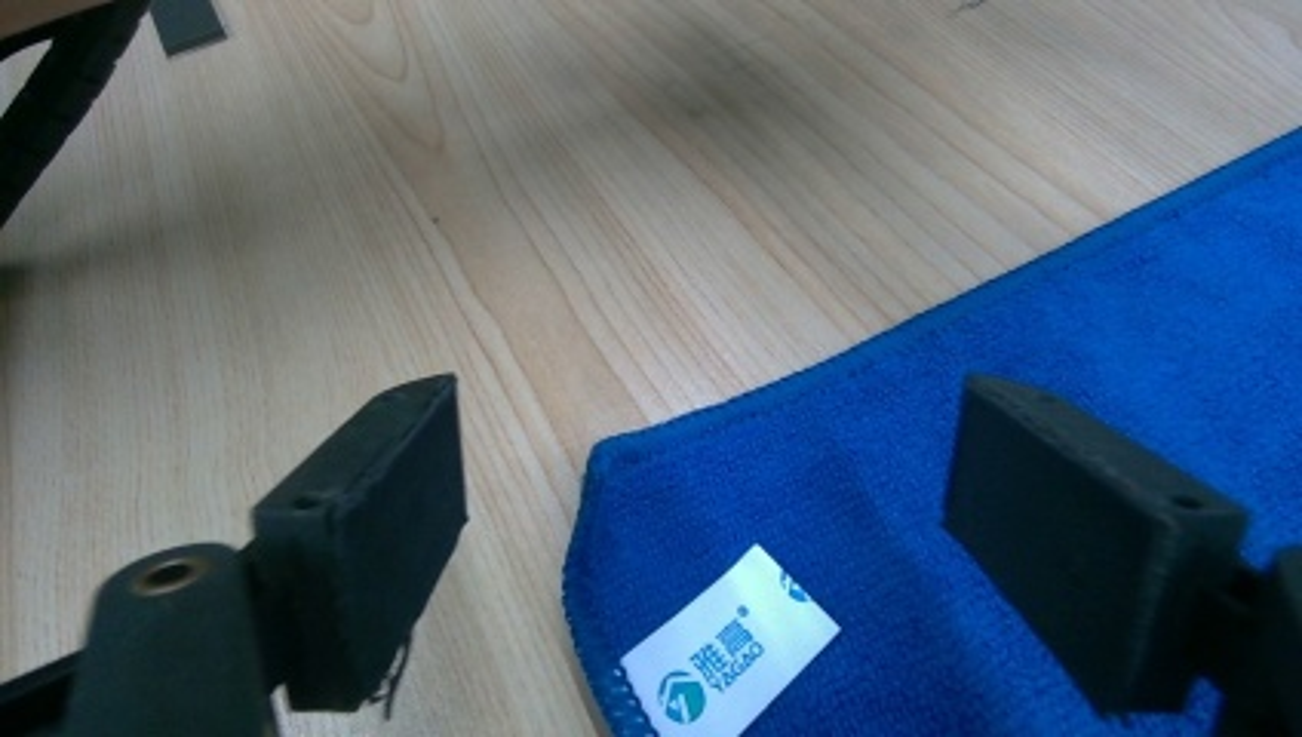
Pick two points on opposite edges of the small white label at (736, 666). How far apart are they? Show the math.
Physical span ≈ 2.0 cm
Edge pixels: (683, 613), (770, 699)
Span in the image = √((770 − 683)² + (699 − 613)²) = 122 px
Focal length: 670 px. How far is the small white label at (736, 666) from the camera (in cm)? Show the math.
Distance from the camera = focal length × physical span ÷ span in the image = 670 × 2.0 ÷ 122 = 11.0 cm
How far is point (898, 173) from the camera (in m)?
0.178
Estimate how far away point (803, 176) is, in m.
0.179
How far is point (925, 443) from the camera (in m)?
0.136
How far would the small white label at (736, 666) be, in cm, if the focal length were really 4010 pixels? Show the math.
Distance from the camera = focal length × physical span ÷ span in the image = 4010 × 2.0 ÷ 122 = 65.7 cm
